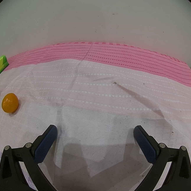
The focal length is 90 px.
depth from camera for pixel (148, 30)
22.1 centimetres
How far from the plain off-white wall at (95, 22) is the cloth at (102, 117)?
30.6 centimetres
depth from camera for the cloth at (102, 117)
11.6 centimetres
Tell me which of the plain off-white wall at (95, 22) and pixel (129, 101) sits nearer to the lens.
pixel (129, 101)
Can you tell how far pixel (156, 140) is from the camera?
9.3 centimetres
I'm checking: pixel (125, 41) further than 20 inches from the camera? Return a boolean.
false
